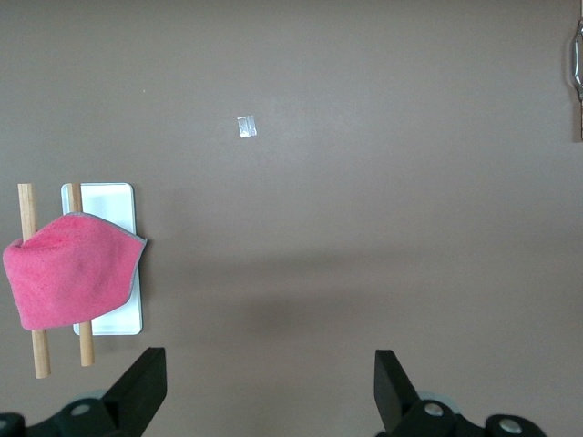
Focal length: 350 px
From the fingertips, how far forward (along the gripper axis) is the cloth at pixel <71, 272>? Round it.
~10 in
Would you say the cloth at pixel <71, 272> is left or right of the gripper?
Left
